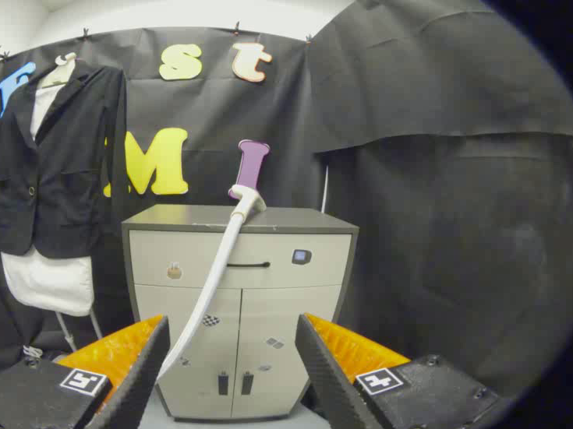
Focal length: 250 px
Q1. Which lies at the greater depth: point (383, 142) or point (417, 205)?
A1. Point (383, 142)

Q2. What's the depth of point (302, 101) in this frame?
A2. 1.033 meters

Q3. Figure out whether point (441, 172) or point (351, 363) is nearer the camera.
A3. Point (351, 363)

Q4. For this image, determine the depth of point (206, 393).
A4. 0.582 meters

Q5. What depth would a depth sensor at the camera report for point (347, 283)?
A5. 0.602 meters

